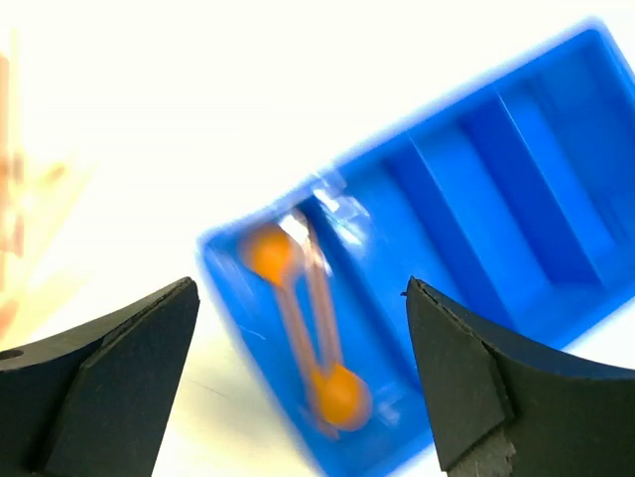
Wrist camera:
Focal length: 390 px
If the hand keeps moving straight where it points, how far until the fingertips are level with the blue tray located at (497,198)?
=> About 17.4 cm.
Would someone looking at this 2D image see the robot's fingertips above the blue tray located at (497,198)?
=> No.
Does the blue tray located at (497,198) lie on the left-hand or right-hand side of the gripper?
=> Right.
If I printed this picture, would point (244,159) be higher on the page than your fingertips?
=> Yes.
